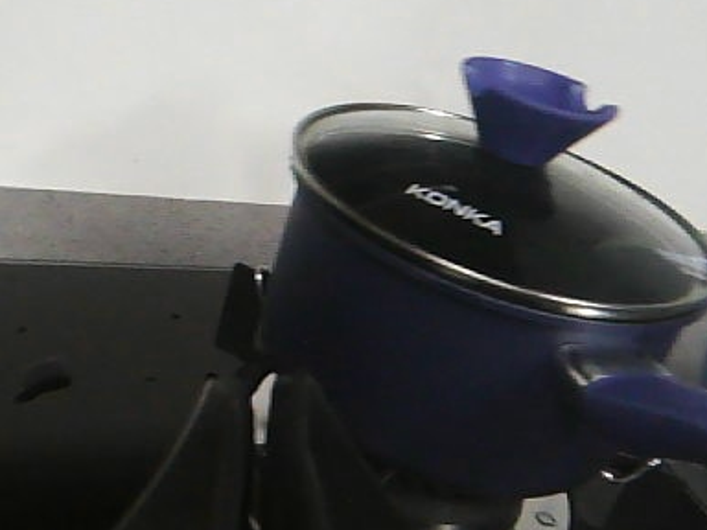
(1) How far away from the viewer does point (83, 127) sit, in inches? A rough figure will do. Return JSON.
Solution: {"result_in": 22}
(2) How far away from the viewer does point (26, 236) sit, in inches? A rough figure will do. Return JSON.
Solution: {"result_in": 21}
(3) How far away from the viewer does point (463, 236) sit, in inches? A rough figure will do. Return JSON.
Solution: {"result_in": 12}
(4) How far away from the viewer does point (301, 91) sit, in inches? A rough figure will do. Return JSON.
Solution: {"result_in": 24}
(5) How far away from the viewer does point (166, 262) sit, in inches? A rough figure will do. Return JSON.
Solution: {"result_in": 22}
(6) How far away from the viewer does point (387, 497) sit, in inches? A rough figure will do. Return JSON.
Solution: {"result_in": 3}
